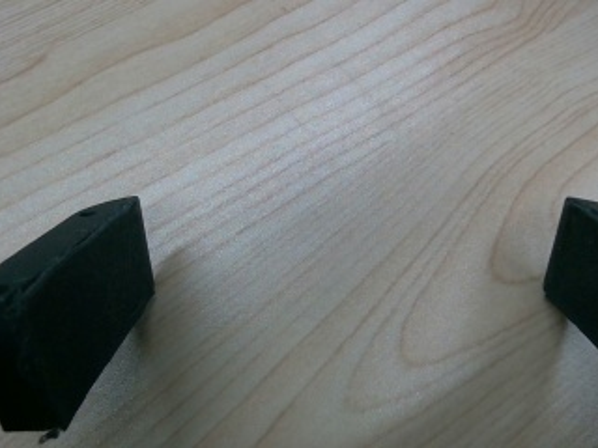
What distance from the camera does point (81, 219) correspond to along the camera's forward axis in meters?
0.07

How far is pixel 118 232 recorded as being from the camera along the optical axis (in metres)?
0.07

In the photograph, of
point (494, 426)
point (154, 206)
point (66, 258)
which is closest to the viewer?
point (66, 258)

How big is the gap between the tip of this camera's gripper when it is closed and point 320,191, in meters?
0.02

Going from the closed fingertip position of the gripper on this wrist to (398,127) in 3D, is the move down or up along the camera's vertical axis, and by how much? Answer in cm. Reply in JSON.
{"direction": "up", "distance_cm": 2.9}

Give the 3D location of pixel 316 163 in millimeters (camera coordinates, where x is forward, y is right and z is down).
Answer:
(108, 5, -16)

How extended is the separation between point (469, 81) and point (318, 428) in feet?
0.34

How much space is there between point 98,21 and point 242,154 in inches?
2.67

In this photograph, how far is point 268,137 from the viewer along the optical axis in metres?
0.11

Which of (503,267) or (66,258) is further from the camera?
(503,267)

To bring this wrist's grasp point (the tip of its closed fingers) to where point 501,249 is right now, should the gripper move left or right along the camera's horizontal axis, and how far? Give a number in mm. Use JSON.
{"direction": "right", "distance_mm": 34}

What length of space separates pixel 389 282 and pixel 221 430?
0.05 metres

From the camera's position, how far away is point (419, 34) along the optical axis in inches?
4.88

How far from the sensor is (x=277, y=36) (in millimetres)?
125

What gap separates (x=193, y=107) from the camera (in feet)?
0.38

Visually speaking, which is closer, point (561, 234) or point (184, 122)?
point (561, 234)

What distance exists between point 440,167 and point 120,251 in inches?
3.12

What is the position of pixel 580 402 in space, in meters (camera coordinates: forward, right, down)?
(0.084, 0.061, 0.039)

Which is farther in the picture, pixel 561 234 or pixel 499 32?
pixel 499 32

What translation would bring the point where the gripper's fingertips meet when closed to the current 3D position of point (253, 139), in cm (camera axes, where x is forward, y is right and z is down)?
(0.1, -2.8, -2.5)

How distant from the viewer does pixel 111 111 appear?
4.58 inches

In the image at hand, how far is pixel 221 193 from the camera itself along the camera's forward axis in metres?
0.11

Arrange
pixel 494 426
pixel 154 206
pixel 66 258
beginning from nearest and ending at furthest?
pixel 66 258
pixel 494 426
pixel 154 206

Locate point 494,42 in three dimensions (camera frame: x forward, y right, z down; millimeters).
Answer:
(122, 61, -57)

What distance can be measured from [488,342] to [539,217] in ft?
0.12

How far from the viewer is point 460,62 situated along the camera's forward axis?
0.392 feet

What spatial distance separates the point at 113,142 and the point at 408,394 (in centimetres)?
9.8
